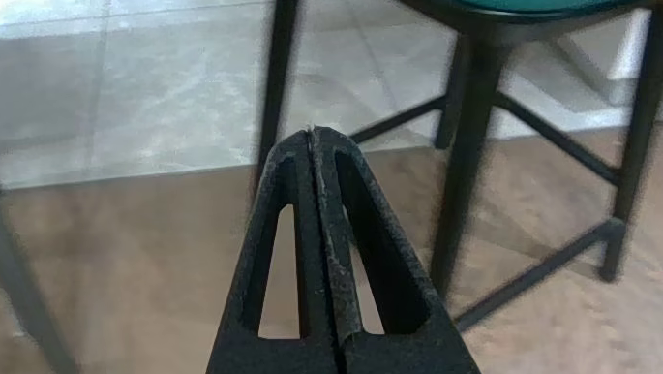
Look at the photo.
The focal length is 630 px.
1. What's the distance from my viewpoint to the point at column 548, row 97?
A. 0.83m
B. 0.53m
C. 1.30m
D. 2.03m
C.
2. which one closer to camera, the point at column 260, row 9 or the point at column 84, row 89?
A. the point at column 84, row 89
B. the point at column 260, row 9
A.
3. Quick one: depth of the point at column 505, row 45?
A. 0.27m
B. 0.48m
B.
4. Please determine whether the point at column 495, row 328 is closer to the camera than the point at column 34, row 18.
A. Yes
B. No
A.
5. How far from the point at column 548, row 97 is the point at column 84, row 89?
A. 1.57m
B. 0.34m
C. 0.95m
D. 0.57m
C.
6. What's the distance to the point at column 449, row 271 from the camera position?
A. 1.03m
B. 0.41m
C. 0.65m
C.
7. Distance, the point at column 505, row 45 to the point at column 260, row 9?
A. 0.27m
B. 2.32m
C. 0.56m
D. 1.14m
D.
